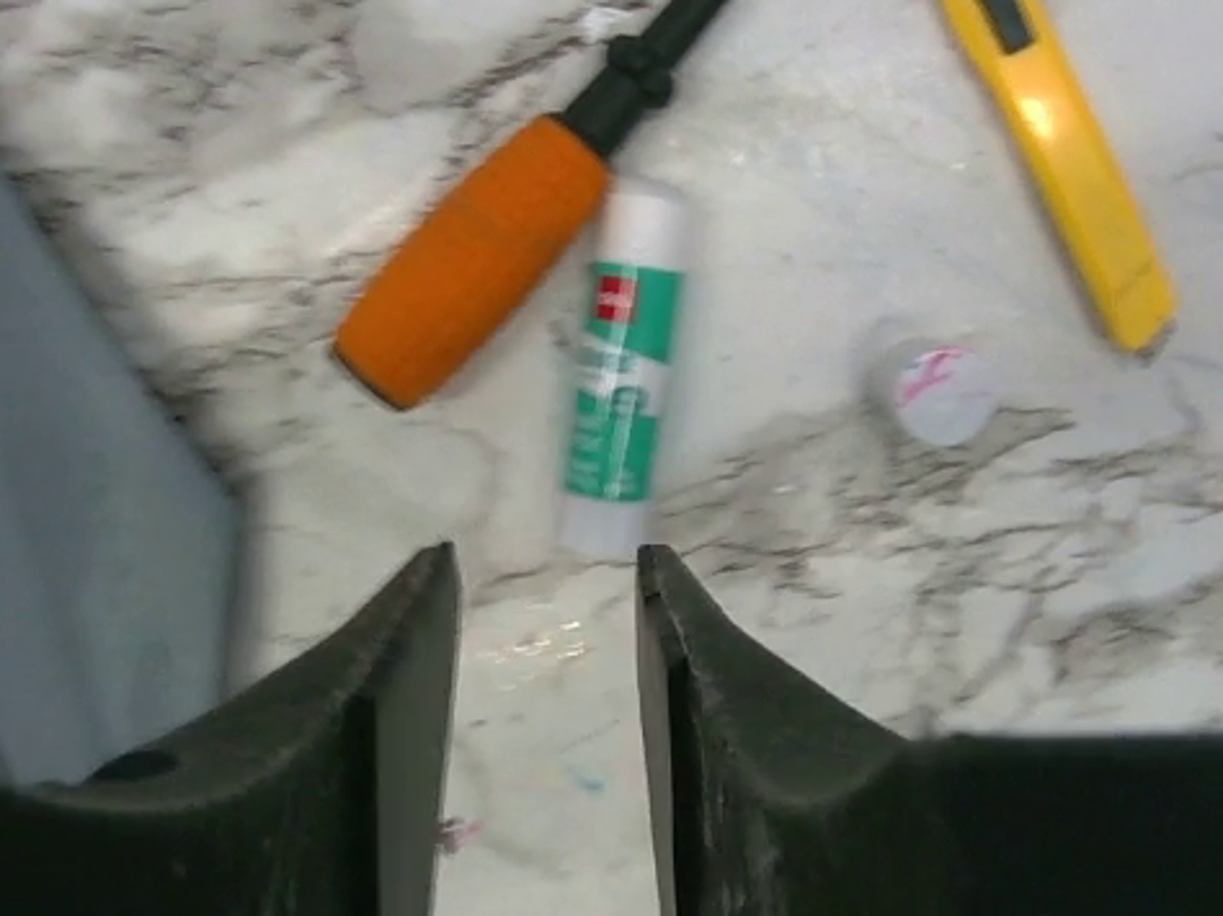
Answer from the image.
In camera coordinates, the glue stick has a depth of 203 mm.
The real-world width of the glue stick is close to 19 mm.
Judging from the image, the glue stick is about 77 mm long.
